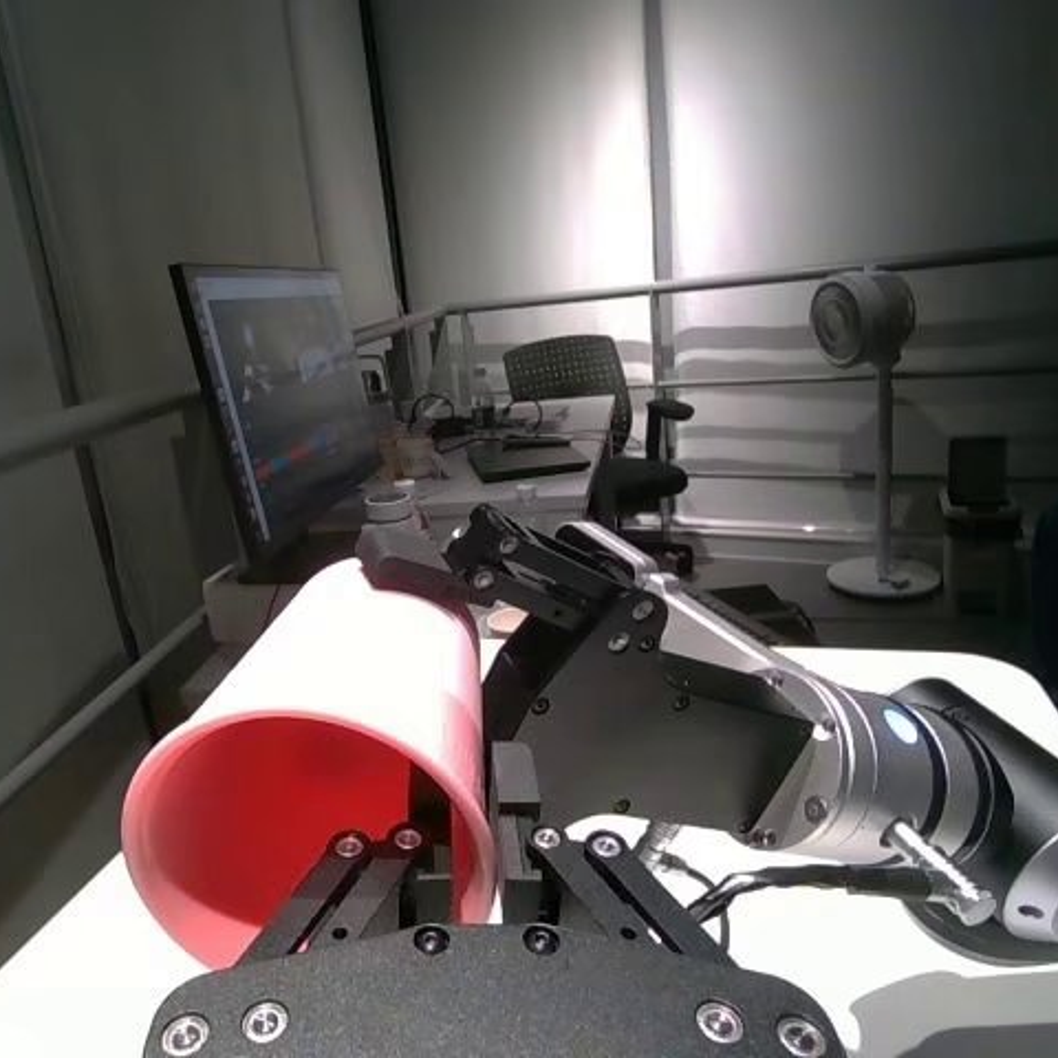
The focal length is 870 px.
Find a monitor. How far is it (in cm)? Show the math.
Location: (267, 329)
Opposite edges: (253, 269), (317, 517)
Span in the image = √((317 - 253)² + (517 - 269)²) = 256 px
Real span ≈ 36.4 cm
Distance from the camera = focal length · real span / span in the image = 870 · 36.4 / 256 = 123.7 cm
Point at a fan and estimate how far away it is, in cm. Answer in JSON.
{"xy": [860, 309], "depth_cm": 241.5}
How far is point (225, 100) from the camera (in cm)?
202.0
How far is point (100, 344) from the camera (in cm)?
147.6
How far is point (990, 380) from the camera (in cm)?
283.6
